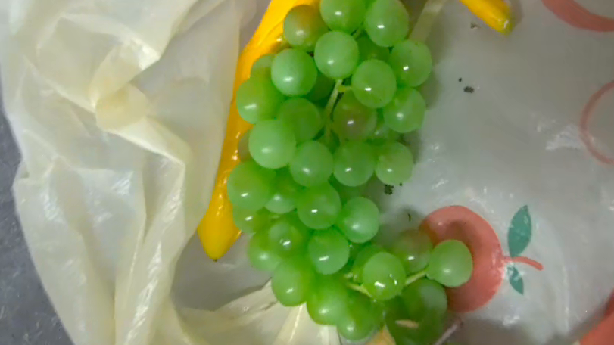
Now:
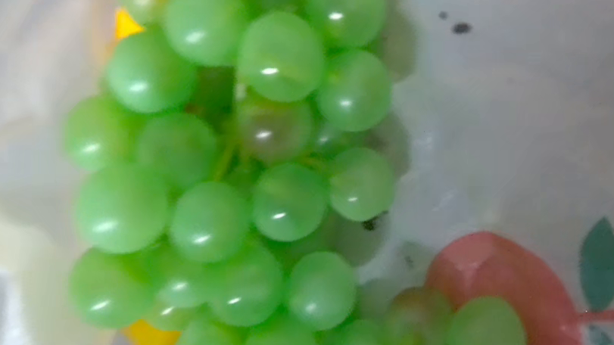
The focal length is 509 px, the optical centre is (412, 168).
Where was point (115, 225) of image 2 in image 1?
[270, 151]
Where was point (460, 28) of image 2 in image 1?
[468, 89]
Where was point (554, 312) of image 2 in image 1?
[490, 254]
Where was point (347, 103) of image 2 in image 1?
[400, 115]
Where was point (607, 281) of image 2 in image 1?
[522, 240]
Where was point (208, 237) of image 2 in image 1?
[311, 171]
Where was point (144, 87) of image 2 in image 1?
[291, 80]
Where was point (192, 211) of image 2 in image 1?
[306, 154]
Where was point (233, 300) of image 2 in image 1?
[313, 211]
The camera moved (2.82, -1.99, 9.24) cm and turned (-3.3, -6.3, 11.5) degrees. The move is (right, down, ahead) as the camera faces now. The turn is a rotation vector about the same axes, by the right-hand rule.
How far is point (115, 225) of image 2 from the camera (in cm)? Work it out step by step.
In image 1: (270, 151)
Lens distortion: small
Without the rotation = (270, 151) rotated by (3.3, 6.3, -11.5) degrees = (325, 145)
Shift in x = 325 - 115 = 210 px
Pixels from centre = 325 - 412 = -87 px
Depth = (focal length × move right - pixels from centre × move ahead) / shift = (509 × 2.82 - (-87) × 9.24) / 210 = (1435.38 - (-803.88)) / 210 = 2239.26 / 210 = 10.7 cm
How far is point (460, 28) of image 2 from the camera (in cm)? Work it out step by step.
In image 1: (468, 89)
Lens distortion: small, but non-square pixels can throw off triangulation
Depth ≈ 12.8 cm
